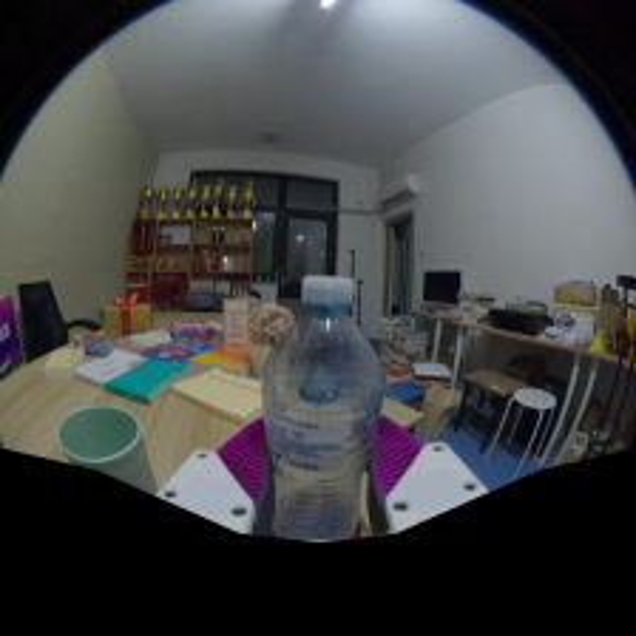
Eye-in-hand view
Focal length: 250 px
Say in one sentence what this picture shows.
A fisheye view of a cluttered room shows a clear plastic bottle held in front of the camera, with a wooden table, shelves of trophies and a side desk around it.
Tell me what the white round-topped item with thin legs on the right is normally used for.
It is a stool, used for sitting on.
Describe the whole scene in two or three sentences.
The room looks like an office or workroom, with a light wooden table on the left holding books, papers, a green cup and a gift box with a red ribbon. A shelf topped with golden trophies stands near dark-framed windows at the back, and a long desk on the right holds a monitor and assorted items. A clear plastic bottle with a pale cap is in the foreground, between white and purple gripper parts.
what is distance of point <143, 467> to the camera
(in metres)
0.12 m
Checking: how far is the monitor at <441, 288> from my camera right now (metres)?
2.52 m
